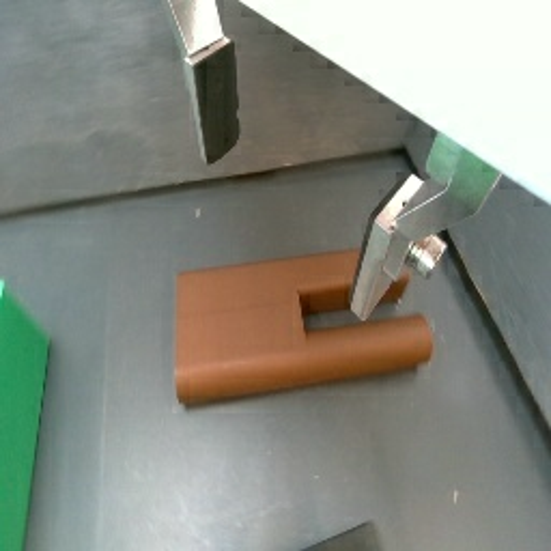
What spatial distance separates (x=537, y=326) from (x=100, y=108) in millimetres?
320

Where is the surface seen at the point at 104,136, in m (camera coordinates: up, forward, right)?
(0.081, 0.259, -0.128)

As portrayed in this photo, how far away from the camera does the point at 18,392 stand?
7.08 inches

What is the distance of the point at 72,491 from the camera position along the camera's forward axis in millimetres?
180

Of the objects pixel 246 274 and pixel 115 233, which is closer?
pixel 246 274

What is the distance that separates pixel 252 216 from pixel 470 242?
0.161m

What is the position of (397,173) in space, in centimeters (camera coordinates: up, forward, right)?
(6.7, 29.4, 11.2)

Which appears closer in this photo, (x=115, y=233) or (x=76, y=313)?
(x=76, y=313)

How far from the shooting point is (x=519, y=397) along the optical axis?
8.14 inches

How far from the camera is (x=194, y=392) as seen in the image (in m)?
0.188

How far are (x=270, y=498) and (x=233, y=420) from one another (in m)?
0.038

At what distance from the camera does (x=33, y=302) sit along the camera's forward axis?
231mm

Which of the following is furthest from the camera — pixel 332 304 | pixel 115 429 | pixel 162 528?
pixel 332 304

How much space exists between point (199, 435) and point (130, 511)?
0.146 feet

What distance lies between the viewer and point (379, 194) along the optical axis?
0.927 ft

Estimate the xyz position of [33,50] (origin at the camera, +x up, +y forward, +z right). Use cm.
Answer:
(12.3, 24.2, -17.1)

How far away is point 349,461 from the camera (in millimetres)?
189

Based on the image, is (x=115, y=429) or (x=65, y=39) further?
(x=65, y=39)

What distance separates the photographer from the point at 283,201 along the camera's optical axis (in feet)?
0.909

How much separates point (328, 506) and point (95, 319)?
0.172 metres

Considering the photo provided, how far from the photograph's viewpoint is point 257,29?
25.9 centimetres

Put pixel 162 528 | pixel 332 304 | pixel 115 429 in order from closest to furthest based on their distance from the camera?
1. pixel 162 528
2. pixel 115 429
3. pixel 332 304

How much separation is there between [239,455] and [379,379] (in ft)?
0.304
